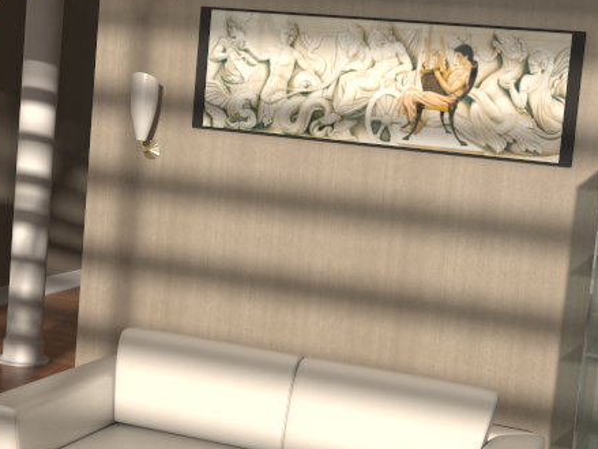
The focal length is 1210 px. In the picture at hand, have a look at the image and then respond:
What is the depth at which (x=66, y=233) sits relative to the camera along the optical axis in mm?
9121

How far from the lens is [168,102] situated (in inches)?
195

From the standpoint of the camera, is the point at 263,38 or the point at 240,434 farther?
the point at 263,38

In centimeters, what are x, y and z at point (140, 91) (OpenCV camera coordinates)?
(-63, -53, 482)

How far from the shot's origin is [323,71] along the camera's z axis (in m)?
4.68

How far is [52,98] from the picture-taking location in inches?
264

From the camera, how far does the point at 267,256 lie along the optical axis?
4841 mm

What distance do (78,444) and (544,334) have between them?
5.68 ft

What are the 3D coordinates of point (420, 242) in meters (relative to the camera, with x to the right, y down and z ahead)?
(0.46, 0.07, 4.60)

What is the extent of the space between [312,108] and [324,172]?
0.25m

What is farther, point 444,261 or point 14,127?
point 14,127

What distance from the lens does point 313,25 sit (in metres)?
4.67

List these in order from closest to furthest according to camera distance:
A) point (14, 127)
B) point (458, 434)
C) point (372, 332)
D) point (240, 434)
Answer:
point (458, 434) < point (240, 434) < point (372, 332) < point (14, 127)

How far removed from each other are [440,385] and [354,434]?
1.14ft

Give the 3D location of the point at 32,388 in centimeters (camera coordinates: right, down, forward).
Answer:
(-94, 58, 426)

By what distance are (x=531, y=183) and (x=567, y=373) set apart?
0.71 metres

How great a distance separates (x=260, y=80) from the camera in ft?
15.7

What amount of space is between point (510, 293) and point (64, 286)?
210 inches

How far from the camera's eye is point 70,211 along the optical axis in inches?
360

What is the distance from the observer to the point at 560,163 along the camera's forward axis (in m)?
4.36

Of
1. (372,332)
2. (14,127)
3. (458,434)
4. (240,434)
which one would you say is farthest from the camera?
(14,127)

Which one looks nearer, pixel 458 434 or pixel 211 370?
pixel 458 434

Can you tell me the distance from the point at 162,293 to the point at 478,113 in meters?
1.52
